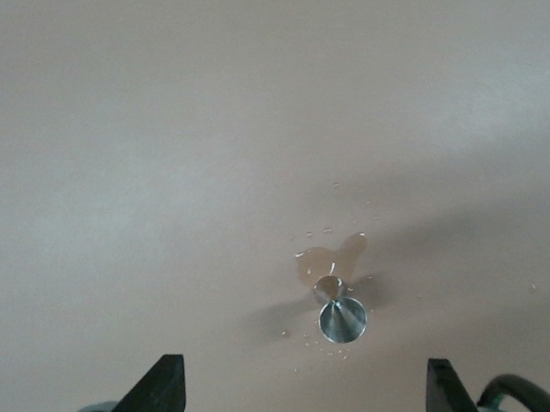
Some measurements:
lateral move to align with the small silvery hourglass-shaped metal measure:
Right 2 cm.
approach-axis distance from fingertips to the small silvery hourglass-shaped metal measure:
25 cm.
